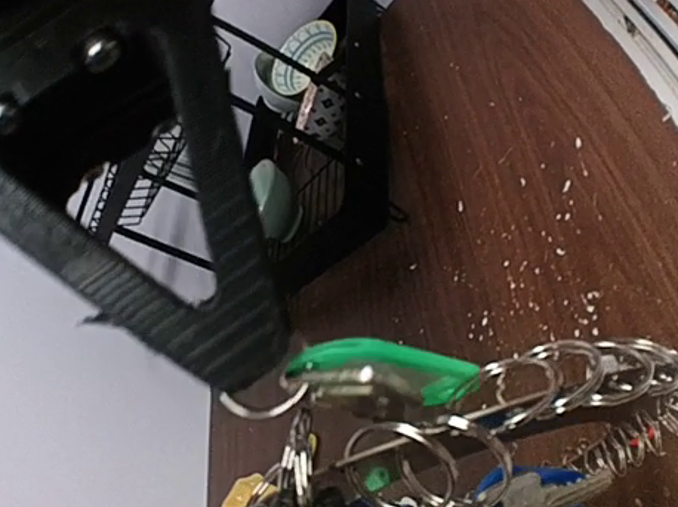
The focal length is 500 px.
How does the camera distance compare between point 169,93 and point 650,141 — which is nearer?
point 169,93

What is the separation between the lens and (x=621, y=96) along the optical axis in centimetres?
29.6

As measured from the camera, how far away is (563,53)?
34.9 cm

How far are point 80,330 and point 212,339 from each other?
0.702m

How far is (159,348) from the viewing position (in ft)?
0.262

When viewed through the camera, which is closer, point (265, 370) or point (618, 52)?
point (265, 370)

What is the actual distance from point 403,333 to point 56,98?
1.219ft

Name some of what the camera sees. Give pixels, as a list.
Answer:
- green-tagged key (387, 368)

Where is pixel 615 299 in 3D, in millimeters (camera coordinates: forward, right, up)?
(266, 165, -27)

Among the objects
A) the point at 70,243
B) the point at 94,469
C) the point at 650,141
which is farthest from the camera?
the point at 94,469

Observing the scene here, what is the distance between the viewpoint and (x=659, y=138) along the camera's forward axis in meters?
0.265

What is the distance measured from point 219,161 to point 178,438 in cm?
70.2

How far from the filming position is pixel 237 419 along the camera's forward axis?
25.23 inches

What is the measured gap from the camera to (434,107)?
1.560ft

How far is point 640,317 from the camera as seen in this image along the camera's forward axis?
9.81 inches

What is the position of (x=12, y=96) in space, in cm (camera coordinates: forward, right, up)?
(7.1, -5.7, 2.8)

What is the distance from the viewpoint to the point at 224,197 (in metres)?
0.082

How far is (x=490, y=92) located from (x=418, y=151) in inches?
3.81
